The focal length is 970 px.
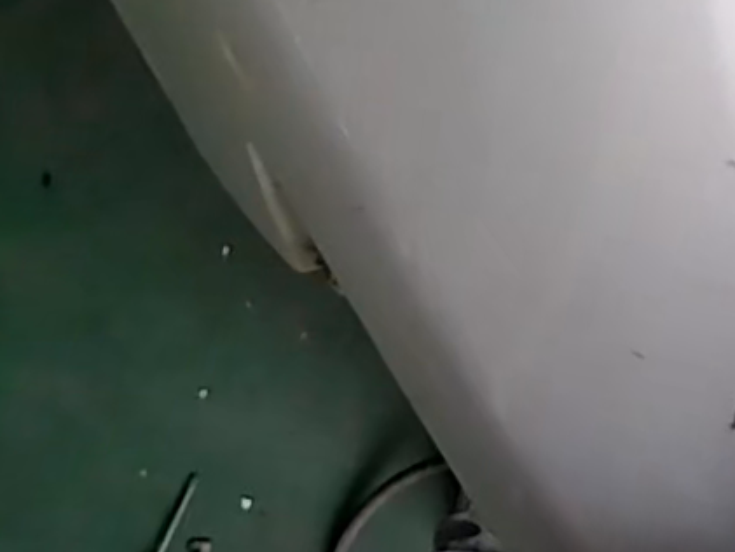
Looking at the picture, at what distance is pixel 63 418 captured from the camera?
1.495 metres

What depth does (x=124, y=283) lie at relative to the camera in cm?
146.7

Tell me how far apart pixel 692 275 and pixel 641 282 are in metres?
0.016

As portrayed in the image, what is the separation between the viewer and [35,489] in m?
1.513

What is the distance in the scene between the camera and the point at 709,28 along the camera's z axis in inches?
9.67

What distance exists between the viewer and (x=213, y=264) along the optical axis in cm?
142.8

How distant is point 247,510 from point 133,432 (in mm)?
196

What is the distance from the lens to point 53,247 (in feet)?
4.891

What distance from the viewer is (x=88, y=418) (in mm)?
1490

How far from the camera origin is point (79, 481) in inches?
59.24

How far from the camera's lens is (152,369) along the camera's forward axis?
1468 mm

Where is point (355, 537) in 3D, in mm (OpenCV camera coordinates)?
(-8, 364, 1431)

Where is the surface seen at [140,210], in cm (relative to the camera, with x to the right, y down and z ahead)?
(-31.5, -9.9, 145.7)

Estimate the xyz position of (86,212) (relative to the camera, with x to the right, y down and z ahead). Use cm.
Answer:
(-39.3, -9.7, 147.8)
